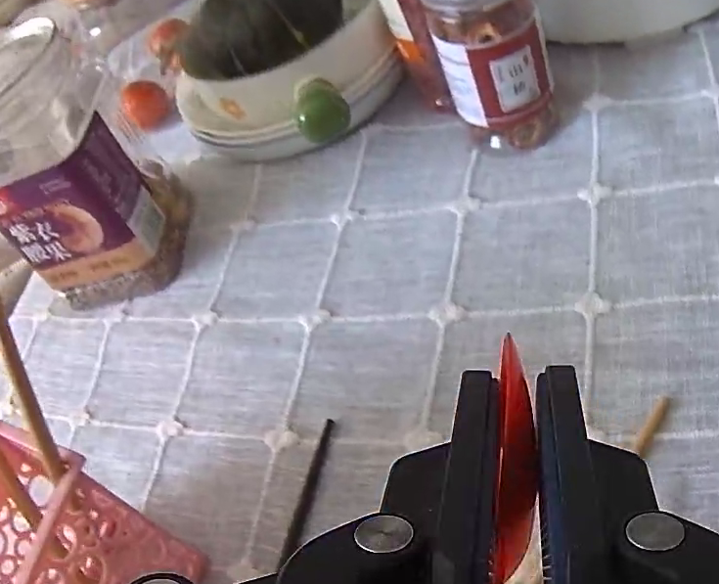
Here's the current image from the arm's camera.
Prompt: How far is pixel <637, 259> from where the picture was taken?
Response: 13.3 inches

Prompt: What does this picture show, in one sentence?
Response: It shows a gripper holding something red over a cloth-covered table with jars, dishes and a pink basket on it.

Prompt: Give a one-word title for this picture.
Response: Tabletop

Prompt: I wonder if the worktop located at <710, 161> is further away from the camera than the pink basket located at <56, 543>.
Response: Yes

Prompt: What's the camera depth reading for pixel <393, 193>?
Response: 17.0 inches

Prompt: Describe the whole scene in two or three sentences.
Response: A black gripper holds a thin red object above a table covered with a pale cloth patterned with a grid of white lines. Towards the back are a clear jar with a purple label, another jar with a red and white label, and some stacked dishes with a dark green, rounded item in the top one. A pink openwork basket with sticks in it stands at the lower left.

Prompt: What depth does the camera see pixel <656, 86> at?
Response: 15.8 inches

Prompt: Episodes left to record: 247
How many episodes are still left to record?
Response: 247 episodes

